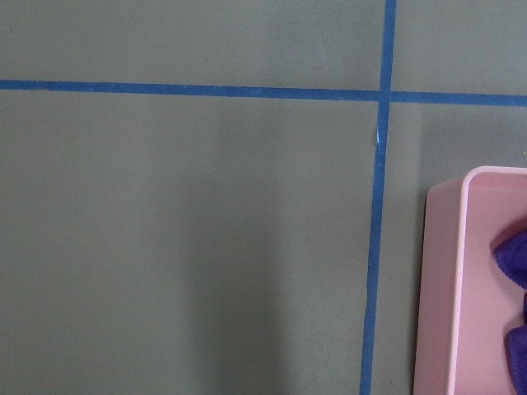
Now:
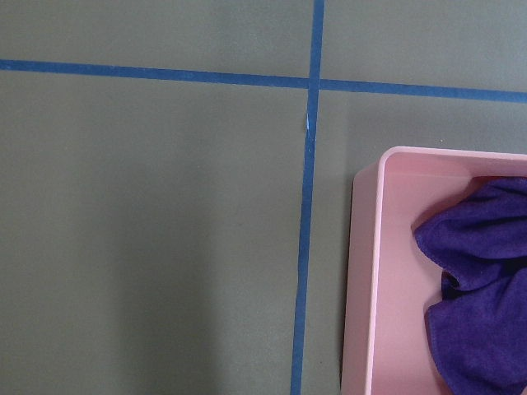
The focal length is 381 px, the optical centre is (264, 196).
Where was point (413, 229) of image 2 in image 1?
[493, 247]
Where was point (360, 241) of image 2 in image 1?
[437, 261]
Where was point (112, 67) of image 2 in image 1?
[185, 86]
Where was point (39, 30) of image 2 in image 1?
[119, 53]
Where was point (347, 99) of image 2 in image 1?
[420, 111]
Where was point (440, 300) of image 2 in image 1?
[522, 324]
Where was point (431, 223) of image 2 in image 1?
[514, 242]
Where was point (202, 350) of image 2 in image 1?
[269, 362]
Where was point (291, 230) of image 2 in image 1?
[360, 246]
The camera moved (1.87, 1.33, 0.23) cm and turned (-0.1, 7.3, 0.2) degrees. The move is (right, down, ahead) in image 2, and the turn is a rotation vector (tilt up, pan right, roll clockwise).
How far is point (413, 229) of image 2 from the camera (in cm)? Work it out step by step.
In image 1: (493, 247)
Lens distortion: small
Corrected for the turn = (493, 247) rotated by (0.1, -7.3, -0.2) degrees = (431, 242)
Shift in x = 431 - 413 = 18 px
Pixels from centre = 431 - 264 = 167 px
Depth = (focal length * move right - pixels from centre * move ahead) / shift = (381 * 1.87 - 167 * 0.23) / 18 = (712.47 - 38.41) / 18 = 674.06 / 18 = 37.4 cm
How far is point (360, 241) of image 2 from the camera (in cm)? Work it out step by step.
In image 1: (437, 261)
Lens distortion: small
Corrected for the turn = (437, 261) rotated by (0.1, -7.3, -0.2) degrees = (382, 257)
Shift in x = 382 - 360 = 22 px
Pixels from centre = 382 - 264 = 118 px
Depth = (focal length * move right - pixels from centre * move ahead) / shift = (381 * 1.87 - 118 * 0.23) / 22 = (712.47 - 27.14) / 22 = 685.33 / 22 = 31.2 cm
